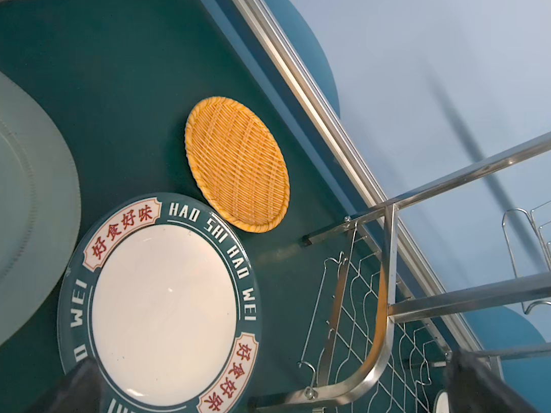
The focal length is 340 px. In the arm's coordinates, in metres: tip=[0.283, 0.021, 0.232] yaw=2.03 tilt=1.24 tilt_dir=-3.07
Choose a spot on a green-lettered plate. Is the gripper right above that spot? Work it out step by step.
Green-lettered plate: at (161, 311)
Where the gripper would land: (17, 386)
Error right in the picture ≈ 0.087 m
Error up in the picture ≈ 0.054 m
Picture right, in the arm's axes = (cos(yaw), sin(yaw)) = (cos(2.03), sin(2.03)) = (-0.443, 0.896)
Picture up, in the arm's axes = (-sin(yaw), cos(yaw)) = (-0.896, -0.443)
Move = error right × picture right + error up × picture up = 0.087 × (-0.443, 0.896) + 0.054 × (-0.896, -0.443) = (-0.087, 0.054) m
Target = tip + move = (0.283, 0.021) + (-0.087, 0.054) = (0.196, 0.075) m
Distance to move = √((-0.087)² + 0.054²) = 0.102 m
Lined up (within 0.02 m)? 0.102 ≥ 0.02, so no
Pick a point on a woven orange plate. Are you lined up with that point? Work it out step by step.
Woven orange plate: at (237, 162)
Where the gripper would land: (17, 386)
Error right in the picture ≈ 0.161 m
Error up in the picture ≈ 0.237 m
Picture right, in the arm's axes = (cos(yaw), sin(yaw)) = (cos(2.03), sin(2.03)) = (-0.443, 0.896)
Picture up, in the arm's axes = (-sin(yaw), cos(yaw)) = (-0.896, -0.443)
Move = error right × picture right + error up × picture up = 0.161 × (-0.443, 0.896) + 0.237 × (-0.896, -0.443) = (-0.284, 0.039) m
Target = tip + move = (0.283, 0.021) + (-0.284, 0.039) = (-0.001, 0.060) m
Distance to move = √((-0.284)² + 0.039²) = 0.287 m
Lined up (within 0.02 m)? 0.287 ≥ 0.02, so no
